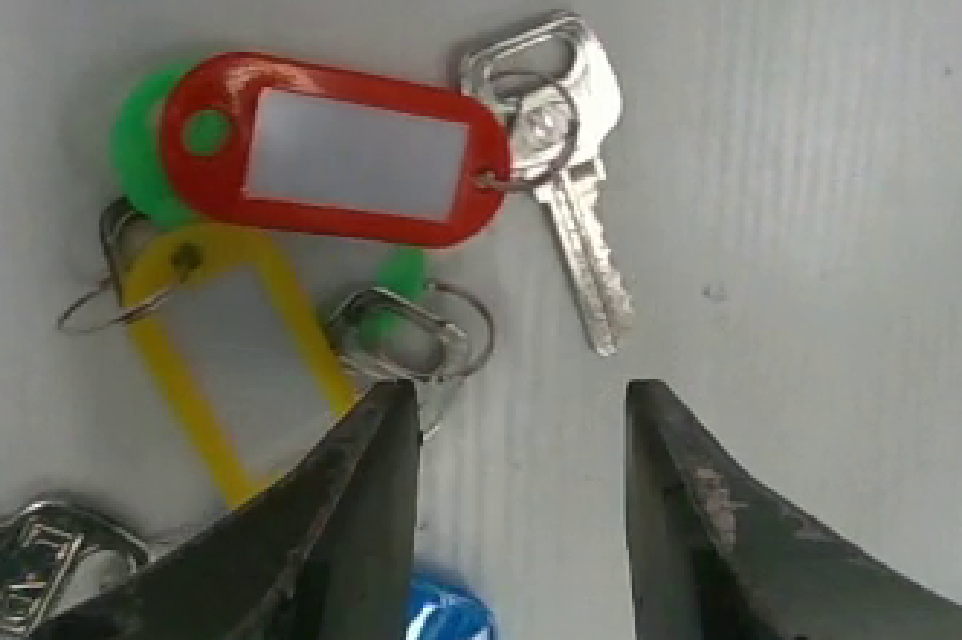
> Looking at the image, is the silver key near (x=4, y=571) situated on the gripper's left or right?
Left
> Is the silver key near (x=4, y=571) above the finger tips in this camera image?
No
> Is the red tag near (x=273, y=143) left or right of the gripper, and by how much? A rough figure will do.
3cm to the left
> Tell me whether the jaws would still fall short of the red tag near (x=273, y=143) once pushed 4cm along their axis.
No
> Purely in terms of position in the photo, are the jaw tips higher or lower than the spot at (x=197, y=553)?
Higher
